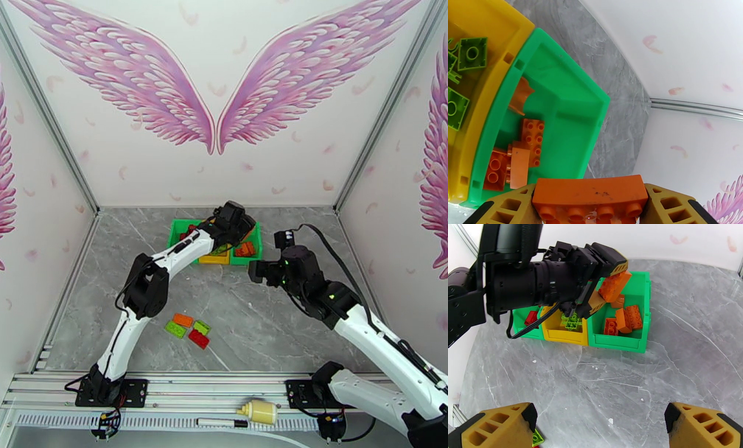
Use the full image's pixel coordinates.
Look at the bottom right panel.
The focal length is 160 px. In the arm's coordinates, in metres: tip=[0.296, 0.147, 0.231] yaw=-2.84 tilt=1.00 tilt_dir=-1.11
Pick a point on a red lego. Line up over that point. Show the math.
Red lego: at (530, 318)
Where the gripper would land: (627, 413)
Error right in the picture ≈ -0.239 m
Error up in the picture ≈ 0.238 m
Picture right, in the arm's axes = (cos(yaw), sin(yaw)) = (cos(-2.84), sin(-2.84)) = (-0.955, -0.297)
Picture up, in the arm's axes = (-sin(yaw), cos(yaw)) = (0.297, -0.955)
Move = error right · picture right + error up · picture up = -0.239 · (-0.955, -0.297) + 0.238 · (0.297, -0.955) = (0.299, -0.156) m
Goal = tip + move = (0.296, 0.147) + (0.299, -0.156) = (0.595, -0.009) m
Length of the move = √(0.299² + (-0.156)²) = 0.337 m
Lined up already (within 0.02 m)? 0.337 ≥ 0.02, so no
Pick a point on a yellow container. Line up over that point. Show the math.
Yellow container: at (559, 333)
Where the gripper would land: (627, 413)
Error right in the picture ≈ -0.142 m
Error up in the picture ≈ 0.177 m
Picture right, in the arm's axes = (cos(yaw), sin(yaw)) = (cos(-2.84), sin(-2.84)) = (-0.955, -0.297)
Picture up, in the arm's axes = (-sin(yaw), cos(yaw)) = (0.297, -0.955)
Move = error right · picture right + error up · picture up = -0.142 · (-0.955, -0.297) + 0.177 · (0.297, -0.955) = (0.188, -0.127) m
Goal = tip + move = (0.296, 0.147) + (0.188, -0.127) = (0.484, 0.020) m
Length of the move = √(0.188² + (-0.127)²) = 0.227 m
Lined up already (within 0.02 m)? 0.227 ≥ 0.02, so no
